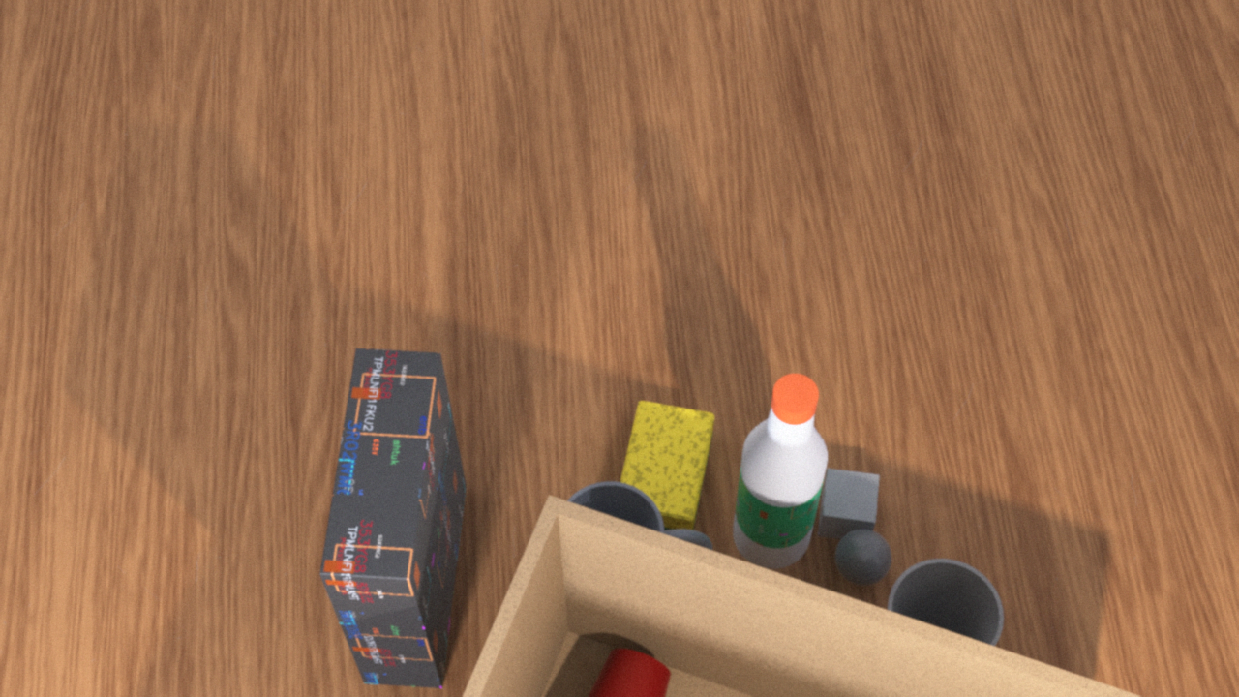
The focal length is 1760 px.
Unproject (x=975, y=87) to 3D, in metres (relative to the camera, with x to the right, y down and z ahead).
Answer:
(0.318, -0.233, 1.578)

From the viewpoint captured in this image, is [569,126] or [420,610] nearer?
[420,610]

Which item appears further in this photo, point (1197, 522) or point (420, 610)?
point (1197, 522)

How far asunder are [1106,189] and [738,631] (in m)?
0.574

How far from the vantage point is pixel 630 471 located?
4.461ft

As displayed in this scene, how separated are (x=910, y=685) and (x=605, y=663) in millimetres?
226

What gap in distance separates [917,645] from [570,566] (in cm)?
24.6

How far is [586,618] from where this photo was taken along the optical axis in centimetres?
128.7

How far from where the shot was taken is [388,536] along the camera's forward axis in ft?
3.722

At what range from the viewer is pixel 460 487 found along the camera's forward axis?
4.431ft

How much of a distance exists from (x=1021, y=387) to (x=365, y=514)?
1.881 feet

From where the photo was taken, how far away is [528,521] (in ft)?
4.507

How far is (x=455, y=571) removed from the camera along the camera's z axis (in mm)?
1349

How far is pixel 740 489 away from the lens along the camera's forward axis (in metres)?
1.281

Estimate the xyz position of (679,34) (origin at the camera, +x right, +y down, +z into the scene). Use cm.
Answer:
(5.4, -28.7, 161.0)

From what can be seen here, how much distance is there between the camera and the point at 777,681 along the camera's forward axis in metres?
1.254

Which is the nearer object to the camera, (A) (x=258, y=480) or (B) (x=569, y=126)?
(A) (x=258, y=480)
